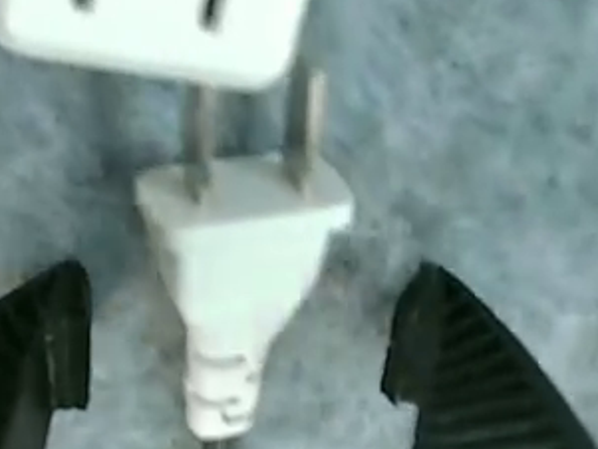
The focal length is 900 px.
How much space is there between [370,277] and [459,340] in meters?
0.03

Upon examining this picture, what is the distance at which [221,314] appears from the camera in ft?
0.41

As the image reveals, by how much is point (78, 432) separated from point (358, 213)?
0.186 ft

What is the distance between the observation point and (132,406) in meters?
0.15

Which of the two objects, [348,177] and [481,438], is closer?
[481,438]

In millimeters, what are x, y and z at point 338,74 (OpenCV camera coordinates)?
(6, -21, 127)

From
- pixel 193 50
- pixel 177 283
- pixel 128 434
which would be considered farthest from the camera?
pixel 128 434

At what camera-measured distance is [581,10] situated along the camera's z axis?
0.13 m

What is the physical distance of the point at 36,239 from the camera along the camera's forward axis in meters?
0.13

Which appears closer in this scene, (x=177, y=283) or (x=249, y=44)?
(x=249, y=44)

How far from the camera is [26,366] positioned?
0.11 meters

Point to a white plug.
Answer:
[245,241]

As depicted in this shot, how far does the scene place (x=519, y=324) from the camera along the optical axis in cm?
15.6

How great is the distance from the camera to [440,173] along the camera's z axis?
13.9 cm

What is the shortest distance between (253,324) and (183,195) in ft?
0.07

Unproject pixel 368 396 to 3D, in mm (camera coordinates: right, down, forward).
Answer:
(11, 28, 156)

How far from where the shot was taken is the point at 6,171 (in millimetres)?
122

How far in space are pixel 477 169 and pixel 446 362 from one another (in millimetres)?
37
